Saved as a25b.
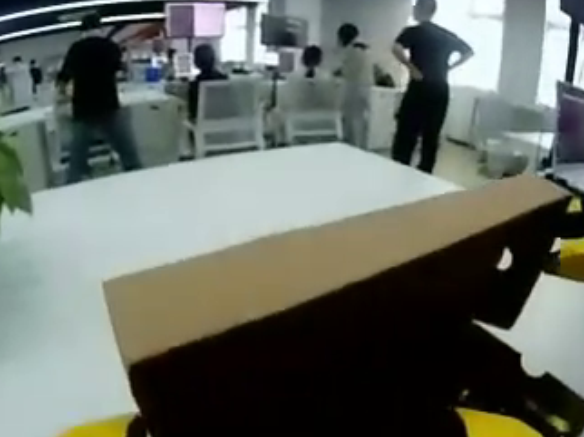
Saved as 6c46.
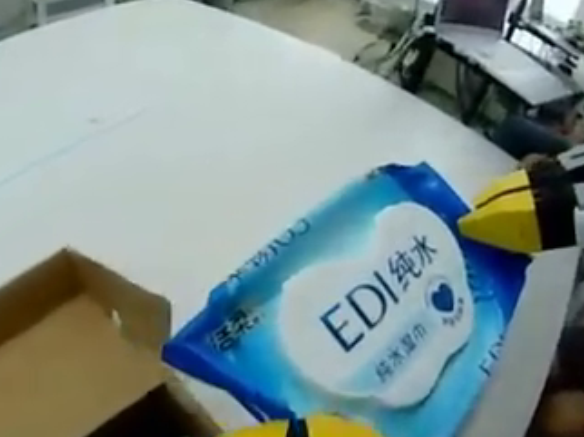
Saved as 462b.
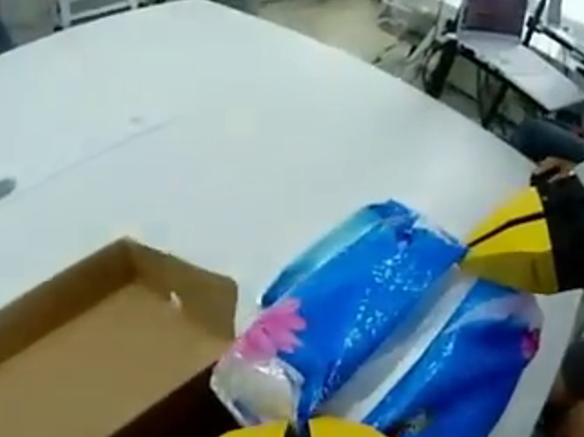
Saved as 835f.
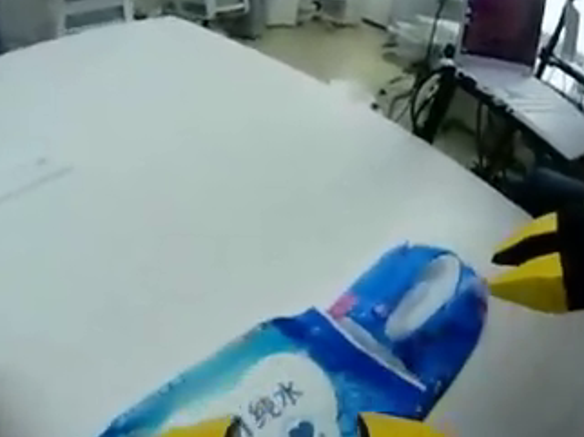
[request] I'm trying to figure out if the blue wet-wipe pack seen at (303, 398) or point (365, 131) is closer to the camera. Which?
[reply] the blue wet-wipe pack seen at (303, 398)
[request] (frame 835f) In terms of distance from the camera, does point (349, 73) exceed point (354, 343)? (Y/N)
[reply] Y
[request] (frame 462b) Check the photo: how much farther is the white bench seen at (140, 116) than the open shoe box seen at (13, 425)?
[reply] 0.34 meters
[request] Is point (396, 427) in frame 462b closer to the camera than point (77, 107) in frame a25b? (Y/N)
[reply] Y
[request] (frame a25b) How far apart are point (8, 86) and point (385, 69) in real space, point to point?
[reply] 5.47 meters
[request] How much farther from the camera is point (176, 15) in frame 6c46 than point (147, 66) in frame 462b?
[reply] 0.18 meters
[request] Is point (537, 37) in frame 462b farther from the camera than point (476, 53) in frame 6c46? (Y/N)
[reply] Y
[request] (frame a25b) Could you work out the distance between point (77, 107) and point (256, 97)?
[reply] 1.32 meters
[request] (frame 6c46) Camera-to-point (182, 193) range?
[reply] 0.38 meters
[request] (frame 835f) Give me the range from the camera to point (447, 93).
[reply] 0.75 meters
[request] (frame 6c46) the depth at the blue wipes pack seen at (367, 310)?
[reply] 0.15 meters
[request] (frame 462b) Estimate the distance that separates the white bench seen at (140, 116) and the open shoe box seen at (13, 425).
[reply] 0.44 meters
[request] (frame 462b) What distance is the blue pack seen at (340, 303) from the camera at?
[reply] 0.14 meters
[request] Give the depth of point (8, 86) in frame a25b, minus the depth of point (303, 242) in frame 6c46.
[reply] 3.84 meters
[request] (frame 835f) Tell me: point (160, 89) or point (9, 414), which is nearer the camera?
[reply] point (9, 414)
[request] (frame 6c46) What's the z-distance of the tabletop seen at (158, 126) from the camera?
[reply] 0.47 meters
